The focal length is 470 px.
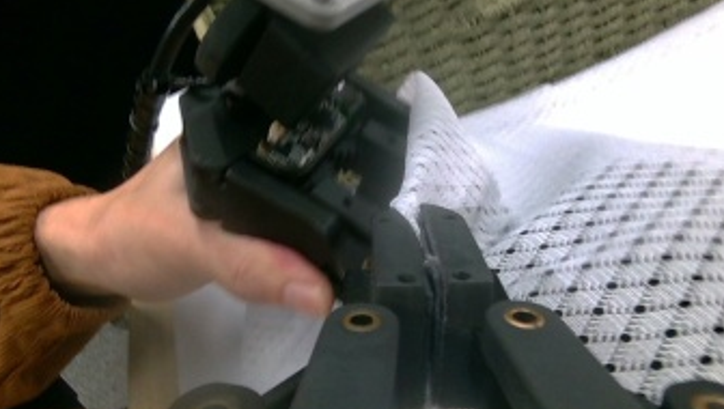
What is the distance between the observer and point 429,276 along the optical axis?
0.09 meters

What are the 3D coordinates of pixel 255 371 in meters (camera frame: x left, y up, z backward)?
(0.054, -0.084, -0.235)

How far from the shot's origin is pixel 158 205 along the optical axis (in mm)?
164

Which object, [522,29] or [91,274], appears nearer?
[91,274]

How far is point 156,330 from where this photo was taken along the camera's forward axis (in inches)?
11.57

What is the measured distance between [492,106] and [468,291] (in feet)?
0.83

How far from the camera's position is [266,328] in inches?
9.86

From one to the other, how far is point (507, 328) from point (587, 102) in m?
0.28

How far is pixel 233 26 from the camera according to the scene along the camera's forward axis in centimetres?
12.0

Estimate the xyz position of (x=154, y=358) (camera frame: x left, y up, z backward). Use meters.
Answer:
(0.124, -0.092, -0.279)

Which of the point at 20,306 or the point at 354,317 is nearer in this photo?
the point at 354,317

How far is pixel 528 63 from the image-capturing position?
0.30 meters

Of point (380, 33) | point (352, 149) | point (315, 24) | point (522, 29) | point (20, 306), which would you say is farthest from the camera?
point (522, 29)

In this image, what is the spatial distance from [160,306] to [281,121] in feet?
0.74

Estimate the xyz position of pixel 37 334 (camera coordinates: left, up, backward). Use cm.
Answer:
(14.0, -5.6, -20.2)

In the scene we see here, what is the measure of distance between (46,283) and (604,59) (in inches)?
13.89

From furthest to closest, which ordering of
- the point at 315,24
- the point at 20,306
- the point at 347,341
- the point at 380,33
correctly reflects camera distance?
the point at 20,306
the point at 380,33
the point at 315,24
the point at 347,341

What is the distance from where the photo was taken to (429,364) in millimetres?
83

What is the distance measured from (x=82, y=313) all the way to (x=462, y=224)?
0.18 metres

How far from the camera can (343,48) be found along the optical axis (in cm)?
12.0

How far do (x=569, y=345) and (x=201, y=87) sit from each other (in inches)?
5.14

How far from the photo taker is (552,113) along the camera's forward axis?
302 mm
